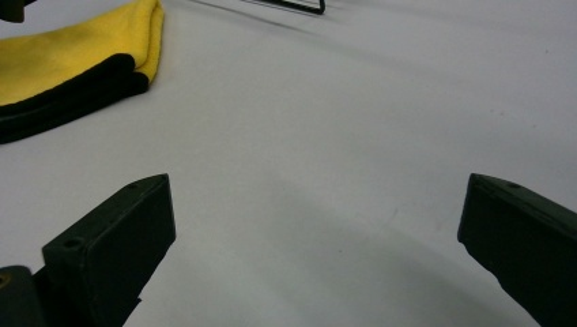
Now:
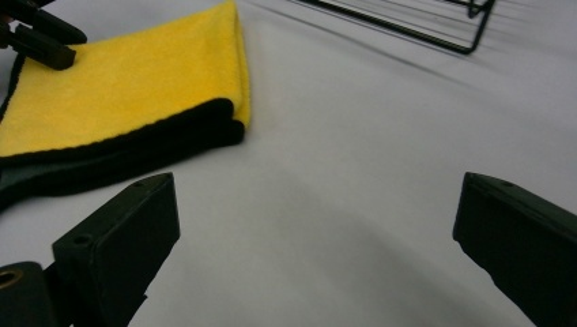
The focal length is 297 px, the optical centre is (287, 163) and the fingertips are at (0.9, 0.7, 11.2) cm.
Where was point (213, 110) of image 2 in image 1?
[118, 63]
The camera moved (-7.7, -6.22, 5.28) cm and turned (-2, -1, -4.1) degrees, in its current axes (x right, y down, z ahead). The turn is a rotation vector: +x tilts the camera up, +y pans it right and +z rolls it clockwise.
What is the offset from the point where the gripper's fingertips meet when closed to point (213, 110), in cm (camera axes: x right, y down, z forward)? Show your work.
Match in image 1: (118, 63)
Lens distortion: small
Corrected for the turn = (118, 63) rotated by (2, 1, 4.1) degrees = (131, 41)
Shift in x = 131 − 213 = -82 px
Pixels from centre = 131 − 287 = -156 px
Depth = (focal length × move right − pixels from centre × move ahead) ÷ shift = (297 × (-7.7) − (-156) × 5.28) ÷ (-82) = (-2286.9 − (-823.68)) ÷ (-82) = -1463.22 ÷ (-82) = 17.8 cm
Right of the camera = (x − centre x) × depth ÷ focal length = (213 − 287) × 17.8 ÷ 297 = -4.4 cm
Down from the camera = (y − centre y) × depth ÷ focal length = (110 − 163) × 17.8 ÷ 297 = -3.2 cm
Offset = (right, down, depth) − fingertips = (-4.4, -3.2, 17.8) − (0.9, 0.7, 11.2) = (-5.3, -3.9, 6.6) cm
Between the fingers? no
